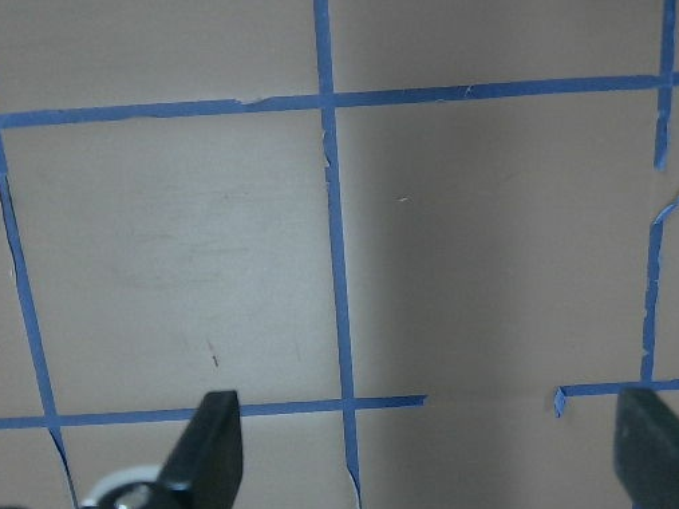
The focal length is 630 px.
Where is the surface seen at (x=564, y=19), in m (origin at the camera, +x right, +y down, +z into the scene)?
(0.153, -0.161, 0.418)

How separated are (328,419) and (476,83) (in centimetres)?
28.2

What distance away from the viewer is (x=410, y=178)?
0.451 metres

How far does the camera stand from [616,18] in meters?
0.416

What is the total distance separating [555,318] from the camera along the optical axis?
47.3 centimetres

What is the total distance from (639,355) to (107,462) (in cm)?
43.6

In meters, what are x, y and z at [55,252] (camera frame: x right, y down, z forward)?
(-0.210, -0.002, 0.479)

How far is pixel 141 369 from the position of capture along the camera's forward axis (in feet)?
1.640

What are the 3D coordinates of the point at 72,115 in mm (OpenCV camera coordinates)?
(-186, -97, 452)

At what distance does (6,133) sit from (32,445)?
0.249 metres

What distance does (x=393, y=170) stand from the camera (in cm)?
45.0

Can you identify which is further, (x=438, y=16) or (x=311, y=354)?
(x=311, y=354)

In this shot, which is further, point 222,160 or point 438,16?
point 222,160

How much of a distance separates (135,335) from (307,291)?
0.450 feet

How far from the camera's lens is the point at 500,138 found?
441 mm

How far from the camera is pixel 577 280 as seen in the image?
0.464m

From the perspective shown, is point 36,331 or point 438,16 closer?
point 438,16

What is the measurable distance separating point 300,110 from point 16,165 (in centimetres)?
20.8

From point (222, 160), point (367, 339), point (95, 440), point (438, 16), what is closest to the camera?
point (438, 16)

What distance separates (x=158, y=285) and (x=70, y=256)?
2.66 inches

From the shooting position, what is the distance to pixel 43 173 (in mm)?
464

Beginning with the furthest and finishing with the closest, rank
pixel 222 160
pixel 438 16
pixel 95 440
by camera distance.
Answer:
pixel 95 440
pixel 222 160
pixel 438 16

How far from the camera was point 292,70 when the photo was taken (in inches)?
17.18
